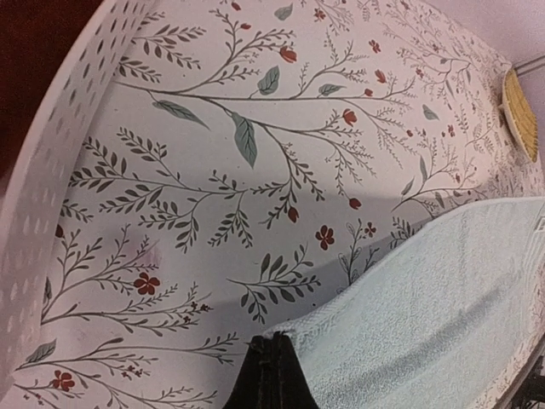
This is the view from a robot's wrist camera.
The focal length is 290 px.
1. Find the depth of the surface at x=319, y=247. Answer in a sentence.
The camera is separated from the surface at x=319, y=247 by 20.8 centimeters.
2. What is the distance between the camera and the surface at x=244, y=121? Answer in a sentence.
The range from the camera to the surface at x=244, y=121 is 19.7 centimeters.
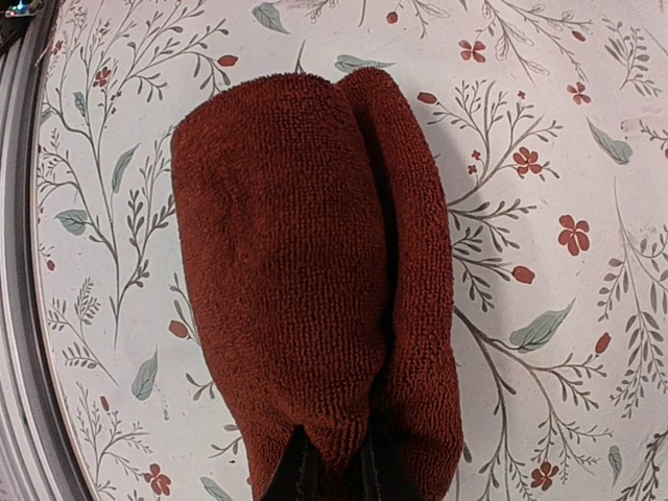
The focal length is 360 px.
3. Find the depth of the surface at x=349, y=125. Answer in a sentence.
The camera is separated from the surface at x=349, y=125 by 9.9 centimeters.
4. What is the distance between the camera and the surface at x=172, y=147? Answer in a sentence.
The range from the camera to the surface at x=172, y=147 is 10.8 centimeters.
